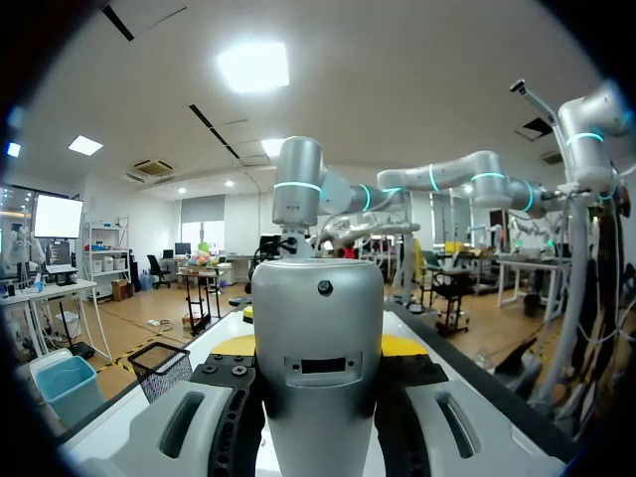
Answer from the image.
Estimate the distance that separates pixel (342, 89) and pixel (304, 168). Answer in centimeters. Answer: Roughly 207.3 centimeters.
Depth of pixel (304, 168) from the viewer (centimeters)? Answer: Roughly 39.3 centimeters.
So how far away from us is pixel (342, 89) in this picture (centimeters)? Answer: Roughly 179.0 centimeters.
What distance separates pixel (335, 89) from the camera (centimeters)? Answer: Roughly 178.7 centimeters.
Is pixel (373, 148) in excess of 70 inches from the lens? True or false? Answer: True.
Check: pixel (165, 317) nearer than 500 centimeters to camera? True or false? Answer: True.
